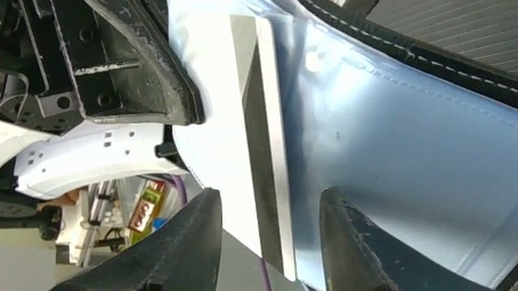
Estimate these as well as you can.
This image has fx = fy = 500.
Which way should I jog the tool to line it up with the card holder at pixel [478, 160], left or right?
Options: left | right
right

